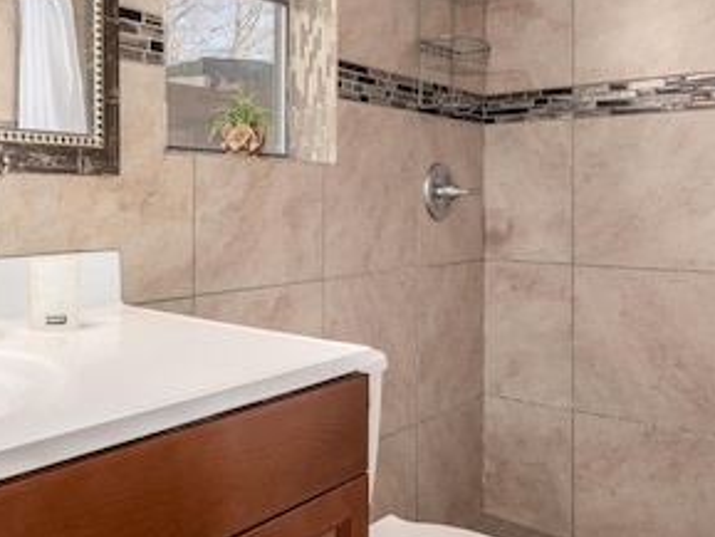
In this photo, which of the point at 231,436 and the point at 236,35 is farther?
the point at 236,35

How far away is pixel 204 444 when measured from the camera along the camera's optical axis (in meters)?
0.79

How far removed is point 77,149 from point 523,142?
176 cm

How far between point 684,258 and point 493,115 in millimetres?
750

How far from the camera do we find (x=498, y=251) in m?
2.75

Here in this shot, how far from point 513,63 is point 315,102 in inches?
37.6

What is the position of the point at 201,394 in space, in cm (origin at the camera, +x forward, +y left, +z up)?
(79, 17, -13)

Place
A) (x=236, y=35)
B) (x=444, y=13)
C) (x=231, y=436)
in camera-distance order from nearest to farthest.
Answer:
(x=231, y=436)
(x=236, y=35)
(x=444, y=13)

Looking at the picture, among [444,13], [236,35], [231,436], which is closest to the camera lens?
[231,436]

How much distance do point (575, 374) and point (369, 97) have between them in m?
1.18

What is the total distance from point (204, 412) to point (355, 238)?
1300 millimetres

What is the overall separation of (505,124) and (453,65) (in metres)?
0.30

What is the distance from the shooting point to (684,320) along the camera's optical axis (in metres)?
2.46

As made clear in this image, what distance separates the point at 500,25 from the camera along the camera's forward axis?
2.66m

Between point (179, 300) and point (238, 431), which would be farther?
point (179, 300)

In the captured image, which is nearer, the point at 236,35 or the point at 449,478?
the point at 236,35

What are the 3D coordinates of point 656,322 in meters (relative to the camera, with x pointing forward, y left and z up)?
(2.49, -0.88, -0.15)

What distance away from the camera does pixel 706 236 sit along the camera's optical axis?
240 cm

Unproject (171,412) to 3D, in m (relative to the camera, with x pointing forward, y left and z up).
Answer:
(0.76, 0.19, -0.15)

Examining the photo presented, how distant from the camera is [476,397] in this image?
277 centimetres

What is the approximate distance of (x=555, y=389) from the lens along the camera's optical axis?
8.78ft

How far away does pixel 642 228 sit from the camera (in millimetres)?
2484

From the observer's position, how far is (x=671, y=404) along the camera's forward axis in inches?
98.2
